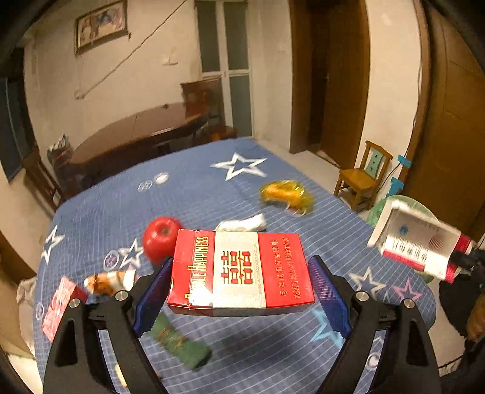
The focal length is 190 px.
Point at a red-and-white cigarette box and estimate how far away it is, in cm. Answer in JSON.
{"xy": [242, 273], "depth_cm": 10.4}
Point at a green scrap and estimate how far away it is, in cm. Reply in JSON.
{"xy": [176, 342], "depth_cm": 16.8}
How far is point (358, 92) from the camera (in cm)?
114.3
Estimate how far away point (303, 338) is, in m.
0.19
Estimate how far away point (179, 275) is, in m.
0.10
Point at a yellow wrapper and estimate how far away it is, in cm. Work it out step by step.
Position in the image: (285, 194)
Opposite edges: (284, 203), (293, 180)
Apparent size = sqrt((293 - 284)^2 + (203 - 180)^2) = 25 px
Real size ≈ 5.0 cm
Distance from the camera = focal length * real size / apparent size = 190 * 5.0 / 25 = 38.0 cm
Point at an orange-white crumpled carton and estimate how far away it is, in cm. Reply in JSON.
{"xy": [109, 280], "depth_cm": 20.1}
